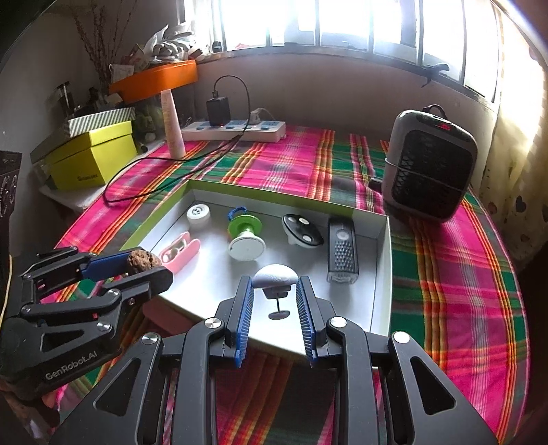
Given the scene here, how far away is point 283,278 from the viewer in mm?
109

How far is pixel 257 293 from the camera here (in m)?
0.176

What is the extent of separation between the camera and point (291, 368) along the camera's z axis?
0.430ft

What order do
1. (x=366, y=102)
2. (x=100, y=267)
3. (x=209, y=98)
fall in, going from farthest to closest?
(x=209, y=98), (x=366, y=102), (x=100, y=267)

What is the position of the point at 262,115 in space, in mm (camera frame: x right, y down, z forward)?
(-22, -271, 449)

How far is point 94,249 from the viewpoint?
219 mm

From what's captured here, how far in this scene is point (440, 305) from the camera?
0.148 metres

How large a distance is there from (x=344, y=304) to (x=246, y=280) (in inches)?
3.84

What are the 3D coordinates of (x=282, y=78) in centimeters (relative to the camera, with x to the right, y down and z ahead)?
(2.8, -40.6, 46.0)

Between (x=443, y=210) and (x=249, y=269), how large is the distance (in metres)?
0.243

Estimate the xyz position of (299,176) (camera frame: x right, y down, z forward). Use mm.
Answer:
(40, -79, 301)

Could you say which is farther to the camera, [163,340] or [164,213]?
[164,213]

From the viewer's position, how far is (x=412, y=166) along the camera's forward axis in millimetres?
195

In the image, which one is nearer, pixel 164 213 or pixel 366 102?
pixel 164 213

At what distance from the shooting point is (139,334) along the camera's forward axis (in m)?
0.146

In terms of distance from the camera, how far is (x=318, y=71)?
0.420m

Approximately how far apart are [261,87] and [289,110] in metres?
0.107

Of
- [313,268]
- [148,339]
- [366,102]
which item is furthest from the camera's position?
[366,102]

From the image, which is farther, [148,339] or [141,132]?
[141,132]

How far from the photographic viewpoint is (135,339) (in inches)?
5.61

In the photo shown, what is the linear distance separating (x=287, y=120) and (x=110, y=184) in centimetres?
48.2

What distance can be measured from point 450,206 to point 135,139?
2.270 ft

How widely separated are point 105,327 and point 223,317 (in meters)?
0.058
